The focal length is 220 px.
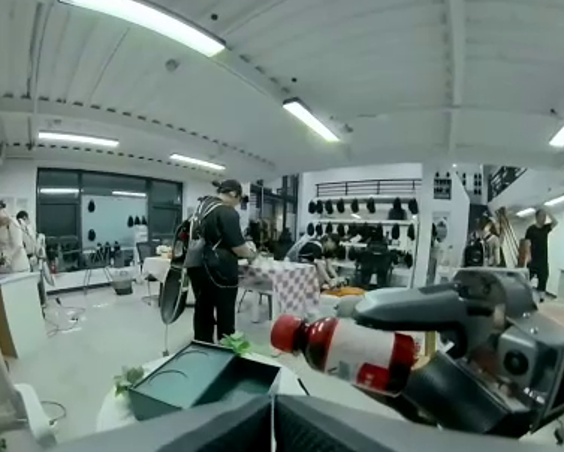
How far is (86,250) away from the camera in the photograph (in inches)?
142.96

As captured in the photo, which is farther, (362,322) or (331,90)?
(331,90)

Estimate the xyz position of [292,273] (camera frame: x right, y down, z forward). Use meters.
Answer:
(0.089, 0.386, 1.844)

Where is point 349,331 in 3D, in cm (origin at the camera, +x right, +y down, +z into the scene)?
(4.7, 6.9, 13.7)

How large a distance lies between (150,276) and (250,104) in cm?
267.3

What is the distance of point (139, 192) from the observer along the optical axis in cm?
462.8

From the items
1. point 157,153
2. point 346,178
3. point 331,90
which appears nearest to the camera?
point 331,90

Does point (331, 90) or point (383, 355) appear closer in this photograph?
point (383, 355)

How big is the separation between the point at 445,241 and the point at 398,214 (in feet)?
10.16

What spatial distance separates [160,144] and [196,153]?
2.287 ft

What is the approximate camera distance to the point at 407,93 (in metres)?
2.43

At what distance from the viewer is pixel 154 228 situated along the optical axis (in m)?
4.81

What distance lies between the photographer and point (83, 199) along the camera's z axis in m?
3.66

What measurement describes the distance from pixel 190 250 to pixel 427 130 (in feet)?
11.98

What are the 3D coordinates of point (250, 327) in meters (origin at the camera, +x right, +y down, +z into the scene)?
(-0.350, 1.111, 2.311)

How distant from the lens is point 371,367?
119 millimetres

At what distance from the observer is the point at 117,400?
1.076 ft

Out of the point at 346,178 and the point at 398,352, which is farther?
the point at 346,178

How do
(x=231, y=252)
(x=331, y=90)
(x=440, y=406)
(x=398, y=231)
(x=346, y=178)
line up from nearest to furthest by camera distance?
(x=440, y=406) → (x=231, y=252) → (x=331, y=90) → (x=398, y=231) → (x=346, y=178)

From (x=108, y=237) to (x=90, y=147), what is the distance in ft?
5.93

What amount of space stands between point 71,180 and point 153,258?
9.426 feet

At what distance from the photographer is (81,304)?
252.9 centimetres

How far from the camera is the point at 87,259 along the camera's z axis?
11.876 ft
